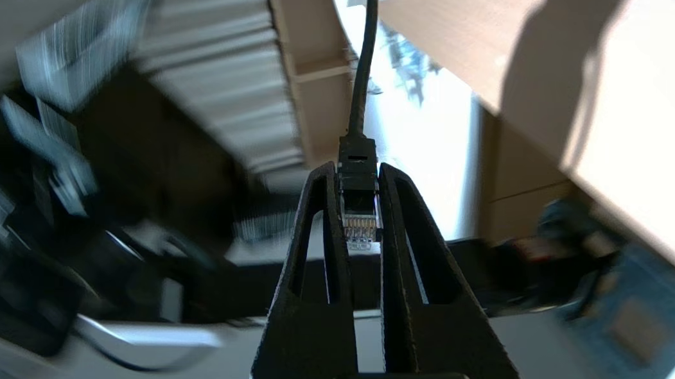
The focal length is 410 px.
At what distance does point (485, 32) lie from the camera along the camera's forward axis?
0.444m

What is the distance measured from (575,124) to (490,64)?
13.3 cm

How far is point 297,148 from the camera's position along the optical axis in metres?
2.355

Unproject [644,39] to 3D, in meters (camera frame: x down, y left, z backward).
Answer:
(-0.095, -0.194, -0.269)

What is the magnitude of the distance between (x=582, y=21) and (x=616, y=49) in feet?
0.121

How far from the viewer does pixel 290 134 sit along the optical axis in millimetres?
2328

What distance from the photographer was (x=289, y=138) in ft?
7.629

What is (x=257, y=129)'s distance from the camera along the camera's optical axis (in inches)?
90.06

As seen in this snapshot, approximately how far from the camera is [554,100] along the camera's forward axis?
1.194 ft

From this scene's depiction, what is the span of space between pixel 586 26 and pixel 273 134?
2075 millimetres

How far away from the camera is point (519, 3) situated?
37.6cm

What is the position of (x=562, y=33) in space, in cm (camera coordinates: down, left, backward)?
(-12.4, -17.9, -33.5)

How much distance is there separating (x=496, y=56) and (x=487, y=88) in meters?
0.040

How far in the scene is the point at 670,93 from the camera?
26.1 centimetres

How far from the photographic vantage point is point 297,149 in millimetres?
2352

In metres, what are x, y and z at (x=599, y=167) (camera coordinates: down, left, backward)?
(-0.018, -0.209, -0.338)
